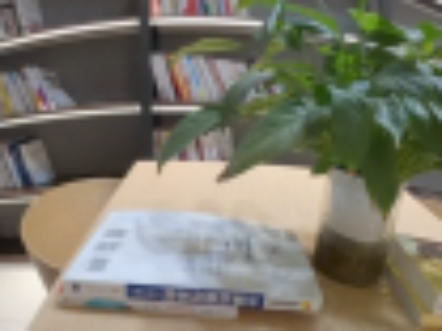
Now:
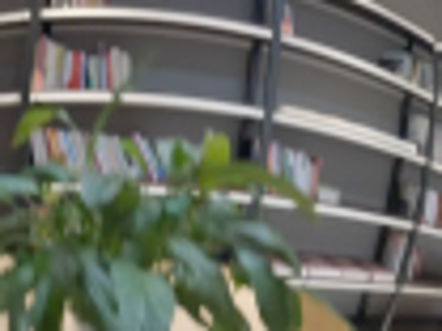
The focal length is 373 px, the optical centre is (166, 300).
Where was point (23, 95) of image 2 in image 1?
[142, 20]
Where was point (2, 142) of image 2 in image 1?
[116, 70]
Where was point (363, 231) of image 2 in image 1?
out of view
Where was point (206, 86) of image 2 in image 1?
hidden
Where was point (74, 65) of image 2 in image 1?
out of view
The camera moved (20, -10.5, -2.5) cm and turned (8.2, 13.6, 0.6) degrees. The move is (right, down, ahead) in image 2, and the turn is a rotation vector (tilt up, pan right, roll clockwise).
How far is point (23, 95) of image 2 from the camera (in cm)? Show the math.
In image 1: (142, 20)
Lens distortion: too large to triangulate
Estimated depth: about 131.7 cm
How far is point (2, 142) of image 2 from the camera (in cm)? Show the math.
In image 1: (116, 70)
Lens distortion: too large to triangulate
Estimated depth: about 167.4 cm
